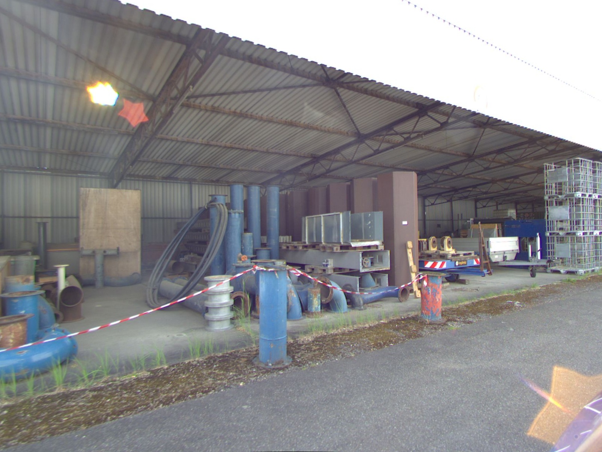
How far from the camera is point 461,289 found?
8.72m

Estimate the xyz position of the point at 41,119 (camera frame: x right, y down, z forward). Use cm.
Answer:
(-751, -298, 1070)

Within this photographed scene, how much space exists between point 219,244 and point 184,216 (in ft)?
37.5

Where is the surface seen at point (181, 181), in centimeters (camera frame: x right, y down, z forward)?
(-600, -216, 1872)

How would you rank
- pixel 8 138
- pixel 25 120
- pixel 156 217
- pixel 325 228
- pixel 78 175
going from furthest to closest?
pixel 156 217 → pixel 78 175 → pixel 8 138 → pixel 25 120 → pixel 325 228

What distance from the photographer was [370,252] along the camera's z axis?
333 inches

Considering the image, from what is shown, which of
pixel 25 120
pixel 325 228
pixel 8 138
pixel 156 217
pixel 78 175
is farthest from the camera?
pixel 156 217

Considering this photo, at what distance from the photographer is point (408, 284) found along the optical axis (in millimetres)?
8371

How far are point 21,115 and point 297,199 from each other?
8212 millimetres

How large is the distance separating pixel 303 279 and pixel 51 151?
1051cm

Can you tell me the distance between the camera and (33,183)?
598 inches

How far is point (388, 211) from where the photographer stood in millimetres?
8549

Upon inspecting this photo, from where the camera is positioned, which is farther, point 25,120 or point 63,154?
point 63,154

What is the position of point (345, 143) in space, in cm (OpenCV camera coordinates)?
(179, -316, 1491)

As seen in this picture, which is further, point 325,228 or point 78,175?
point 78,175

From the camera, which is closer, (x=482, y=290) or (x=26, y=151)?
(x=482, y=290)

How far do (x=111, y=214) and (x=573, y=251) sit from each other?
14.8 m

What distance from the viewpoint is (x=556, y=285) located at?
9.15 m

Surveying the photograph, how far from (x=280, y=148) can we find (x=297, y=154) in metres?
1.34

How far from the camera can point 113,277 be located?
407 inches

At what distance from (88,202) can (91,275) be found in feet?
6.59

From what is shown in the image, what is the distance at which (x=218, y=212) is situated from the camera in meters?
7.41

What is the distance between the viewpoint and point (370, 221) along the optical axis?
26.2 ft
